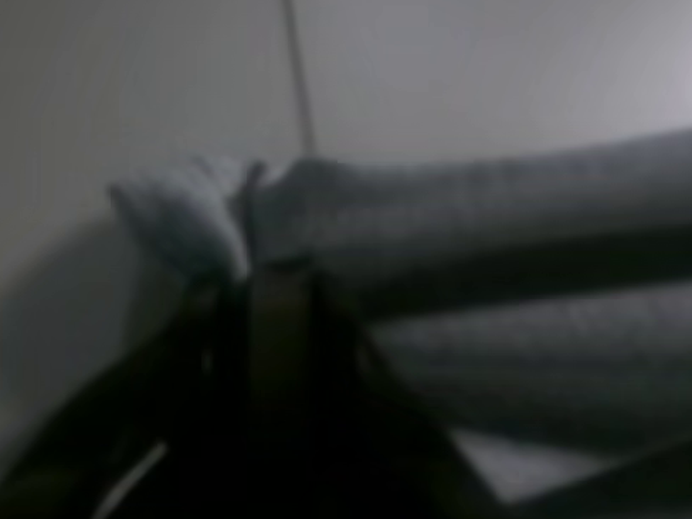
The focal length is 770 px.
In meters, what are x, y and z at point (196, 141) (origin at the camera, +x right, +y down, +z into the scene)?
(-0.031, -0.024, 0.161)

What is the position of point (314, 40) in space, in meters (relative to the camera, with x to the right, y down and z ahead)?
(-0.008, -0.046, 0.174)

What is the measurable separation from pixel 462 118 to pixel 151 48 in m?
0.069

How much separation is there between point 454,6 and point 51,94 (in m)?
0.091

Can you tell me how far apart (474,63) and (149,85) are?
72mm

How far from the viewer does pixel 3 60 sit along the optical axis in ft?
0.512

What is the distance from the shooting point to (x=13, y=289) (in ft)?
0.469

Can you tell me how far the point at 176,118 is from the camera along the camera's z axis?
162 millimetres

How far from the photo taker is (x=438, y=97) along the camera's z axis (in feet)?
0.587

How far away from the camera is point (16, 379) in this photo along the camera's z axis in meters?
0.138

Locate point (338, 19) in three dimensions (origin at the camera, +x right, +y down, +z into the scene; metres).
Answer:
(-0.003, -0.051, 0.177)

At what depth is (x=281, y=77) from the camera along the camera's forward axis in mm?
171

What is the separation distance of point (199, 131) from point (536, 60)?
0.080m

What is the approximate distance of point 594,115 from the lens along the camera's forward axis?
0.621 feet

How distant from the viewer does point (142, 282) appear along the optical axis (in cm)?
15.0

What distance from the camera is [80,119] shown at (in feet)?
0.514
